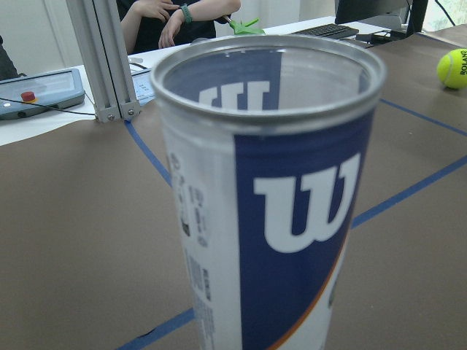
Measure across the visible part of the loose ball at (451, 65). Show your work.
Physical size ≈ 6.7 cm
Opposite edges: (451, 50), (451, 89)
Apparent size = 89 − 50 = 39 px
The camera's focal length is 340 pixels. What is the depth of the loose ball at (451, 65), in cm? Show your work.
Distance from the camera = focal length × physical size ÷ apparent size = 340 × 6.7 ÷ 39 = 58.4 cm
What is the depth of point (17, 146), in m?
0.499
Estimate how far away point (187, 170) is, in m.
0.105
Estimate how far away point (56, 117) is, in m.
0.811
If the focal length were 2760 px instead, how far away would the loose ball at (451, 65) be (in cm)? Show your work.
Distance from the camera = focal length × physical size ÷ apparent size = 2760 × 6.7 ÷ 39 = 474.2 cm
